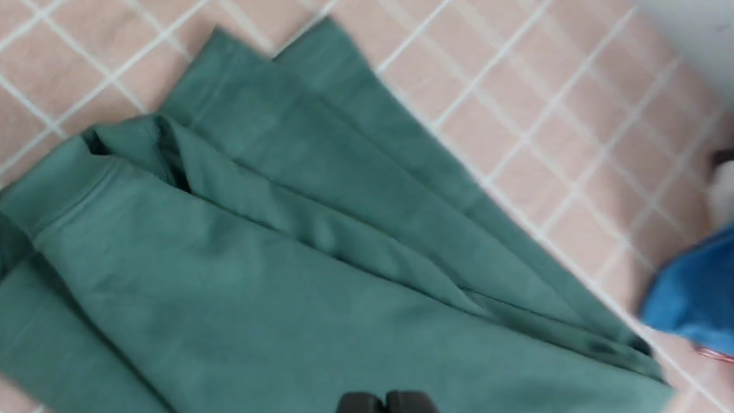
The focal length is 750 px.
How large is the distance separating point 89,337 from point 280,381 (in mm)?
90

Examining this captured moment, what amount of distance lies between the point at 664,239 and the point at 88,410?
1.185ft

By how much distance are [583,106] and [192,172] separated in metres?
0.26

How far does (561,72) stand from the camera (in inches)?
19.86

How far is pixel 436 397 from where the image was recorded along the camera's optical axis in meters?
0.39

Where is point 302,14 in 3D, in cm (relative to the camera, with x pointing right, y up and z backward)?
(-3.8, 11.3, -45.5)

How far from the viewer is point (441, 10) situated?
0.49 metres

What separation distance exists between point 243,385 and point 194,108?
155mm

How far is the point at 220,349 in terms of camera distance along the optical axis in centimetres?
35.0

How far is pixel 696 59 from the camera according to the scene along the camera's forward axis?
0.55m

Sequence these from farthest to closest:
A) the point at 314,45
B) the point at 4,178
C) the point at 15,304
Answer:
the point at 314,45 → the point at 4,178 → the point at 15,304

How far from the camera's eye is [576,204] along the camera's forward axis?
480 mm

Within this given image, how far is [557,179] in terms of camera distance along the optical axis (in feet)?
1.58

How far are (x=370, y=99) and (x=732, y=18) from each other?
0.26 m

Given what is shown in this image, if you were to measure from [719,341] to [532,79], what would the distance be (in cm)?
20.0

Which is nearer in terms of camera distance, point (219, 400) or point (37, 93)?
point (219, 400)

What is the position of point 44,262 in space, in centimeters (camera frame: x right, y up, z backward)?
(-14.7, -2.6, -34.4)

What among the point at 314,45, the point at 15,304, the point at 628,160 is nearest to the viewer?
the point at 15,304

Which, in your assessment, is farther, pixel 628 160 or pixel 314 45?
pixel 628 160

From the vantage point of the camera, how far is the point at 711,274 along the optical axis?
1.529ft

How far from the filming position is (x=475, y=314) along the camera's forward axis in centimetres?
41.6

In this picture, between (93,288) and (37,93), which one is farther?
(37,93)

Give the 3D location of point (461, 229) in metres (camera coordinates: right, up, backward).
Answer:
(0.054, -0.013, -0.433)
